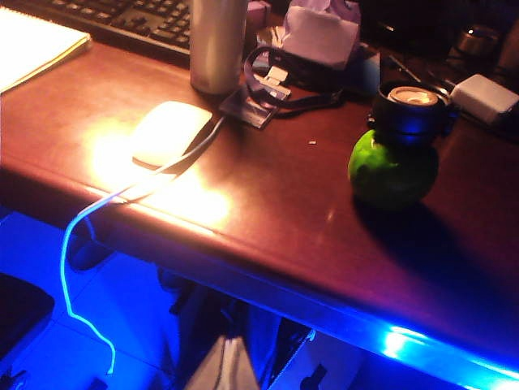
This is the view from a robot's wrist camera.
Where is the apple @ (393, 167) left-right relative to the gripper fingers, and how far?
Estimate: 11.9 cm right.
Which side of the fingers is the cap @ (411, 109) on, and how far over?
12.6 cm right or so.
